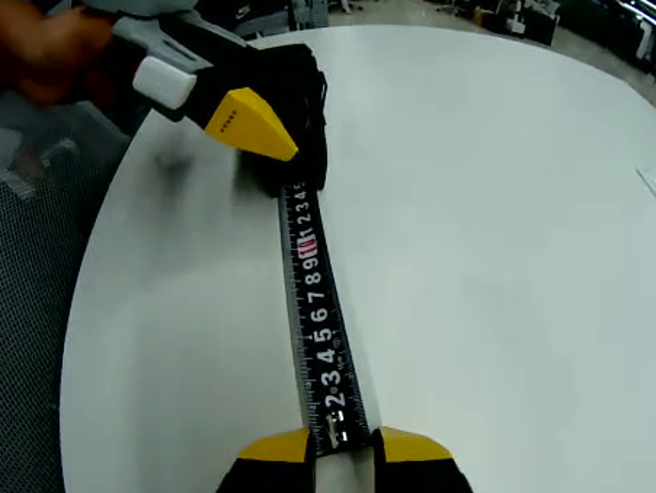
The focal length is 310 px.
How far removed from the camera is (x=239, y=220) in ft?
0.638

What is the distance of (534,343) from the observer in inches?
5.17

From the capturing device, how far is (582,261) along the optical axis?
0.518 feet

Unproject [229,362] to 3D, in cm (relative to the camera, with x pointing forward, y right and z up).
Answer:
(14.1, -5.1, -5.7)

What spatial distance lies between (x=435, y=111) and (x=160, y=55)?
9.28 inches

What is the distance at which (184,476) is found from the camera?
0.106 metres

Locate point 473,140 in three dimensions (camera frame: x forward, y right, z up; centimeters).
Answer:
(23.2, 12.2, 9.5)

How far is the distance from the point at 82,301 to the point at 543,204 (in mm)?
348

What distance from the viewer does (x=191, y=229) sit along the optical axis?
195 millimetres

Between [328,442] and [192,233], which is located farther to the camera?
[192,233]

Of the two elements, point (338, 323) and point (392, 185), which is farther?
point (392, 185)

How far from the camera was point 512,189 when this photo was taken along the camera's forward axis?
197 millimetres

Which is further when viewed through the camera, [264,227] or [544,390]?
[264,227]

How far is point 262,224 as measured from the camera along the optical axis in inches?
7.50

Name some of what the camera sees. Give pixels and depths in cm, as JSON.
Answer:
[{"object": "blade", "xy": [317, 306], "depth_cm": 14.4}]

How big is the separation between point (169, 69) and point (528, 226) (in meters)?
0.235

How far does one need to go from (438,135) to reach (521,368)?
0.191 metres

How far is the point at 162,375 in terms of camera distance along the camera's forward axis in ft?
0.452
